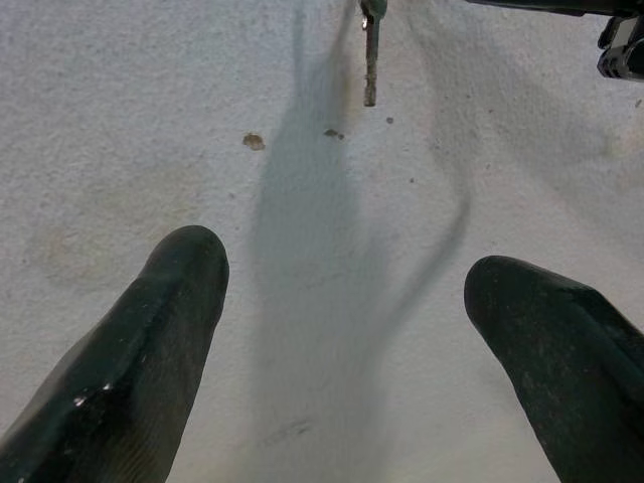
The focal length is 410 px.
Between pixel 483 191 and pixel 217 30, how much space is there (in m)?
0.151

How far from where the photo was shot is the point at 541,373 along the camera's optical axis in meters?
0.076

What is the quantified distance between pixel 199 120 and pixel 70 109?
0.044 meters

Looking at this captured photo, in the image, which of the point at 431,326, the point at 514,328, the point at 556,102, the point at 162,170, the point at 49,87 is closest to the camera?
the point at 514,328

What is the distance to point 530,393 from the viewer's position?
0.080 m

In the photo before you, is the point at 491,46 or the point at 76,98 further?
the point at 491,46

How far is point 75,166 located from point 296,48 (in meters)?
0.095

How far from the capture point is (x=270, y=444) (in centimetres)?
26.9

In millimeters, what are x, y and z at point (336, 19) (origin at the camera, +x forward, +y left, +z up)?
(156, -5, 85)

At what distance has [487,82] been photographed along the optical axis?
0.188 meters

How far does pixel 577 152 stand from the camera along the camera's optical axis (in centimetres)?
22.3

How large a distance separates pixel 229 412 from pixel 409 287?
0.424 ft

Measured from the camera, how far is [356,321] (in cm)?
23.9

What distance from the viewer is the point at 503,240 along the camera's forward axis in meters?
0.240

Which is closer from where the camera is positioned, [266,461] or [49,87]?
[49,87]

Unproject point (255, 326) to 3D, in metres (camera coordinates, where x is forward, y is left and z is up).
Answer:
(0.218, 0.036, -0.045)

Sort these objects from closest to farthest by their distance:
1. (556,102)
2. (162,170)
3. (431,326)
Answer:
(162,170), (556,102), (431,326)

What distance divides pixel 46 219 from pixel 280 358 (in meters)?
0.136

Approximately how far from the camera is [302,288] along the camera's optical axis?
21.5cm

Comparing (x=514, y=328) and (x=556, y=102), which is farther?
(x=556, y=102)

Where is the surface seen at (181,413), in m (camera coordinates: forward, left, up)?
(0.073, 0.025, -0.031)

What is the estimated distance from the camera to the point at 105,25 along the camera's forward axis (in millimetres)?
137

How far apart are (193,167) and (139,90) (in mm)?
34
